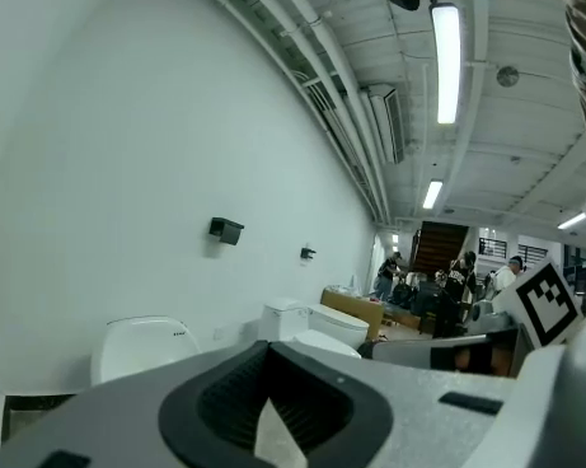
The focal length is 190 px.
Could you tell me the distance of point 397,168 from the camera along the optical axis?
3302 mm

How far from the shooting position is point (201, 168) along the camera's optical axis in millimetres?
962

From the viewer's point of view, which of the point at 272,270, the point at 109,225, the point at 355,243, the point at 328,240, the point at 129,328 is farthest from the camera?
the point at 355,243

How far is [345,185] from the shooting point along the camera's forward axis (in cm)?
297.9

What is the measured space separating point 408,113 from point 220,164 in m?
2.40

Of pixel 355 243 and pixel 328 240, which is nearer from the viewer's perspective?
pixel 328 240

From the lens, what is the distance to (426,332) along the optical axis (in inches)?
145.64

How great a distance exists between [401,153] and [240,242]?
263.2cm

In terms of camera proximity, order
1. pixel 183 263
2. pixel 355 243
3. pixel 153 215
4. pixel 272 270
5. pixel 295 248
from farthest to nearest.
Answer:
pixel 355 243, pixel 295 248, pixel 272 270, pixel 183 263, pixel 153 215

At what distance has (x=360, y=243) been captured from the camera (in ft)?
13.50

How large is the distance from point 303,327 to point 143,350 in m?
1.14

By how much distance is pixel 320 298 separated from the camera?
2.60 metres

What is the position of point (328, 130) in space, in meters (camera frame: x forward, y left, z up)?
(2.168, -0.438, 1.232)

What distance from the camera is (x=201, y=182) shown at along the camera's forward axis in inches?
38.20

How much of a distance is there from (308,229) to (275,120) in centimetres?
110.9

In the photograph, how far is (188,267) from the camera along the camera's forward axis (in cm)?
93.8

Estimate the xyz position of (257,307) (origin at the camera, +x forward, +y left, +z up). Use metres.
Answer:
(1.453, 0.280, -0.589)

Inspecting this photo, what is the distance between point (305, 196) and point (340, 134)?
109.5 centimetres

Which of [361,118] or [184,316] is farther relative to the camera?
[361,118]

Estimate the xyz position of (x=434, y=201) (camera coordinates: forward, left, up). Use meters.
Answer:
(3.344, -2.725, 0.658)

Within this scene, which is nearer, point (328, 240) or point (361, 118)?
point (361, 118)

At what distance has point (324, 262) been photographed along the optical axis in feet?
8.35

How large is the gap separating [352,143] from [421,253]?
15.262ft
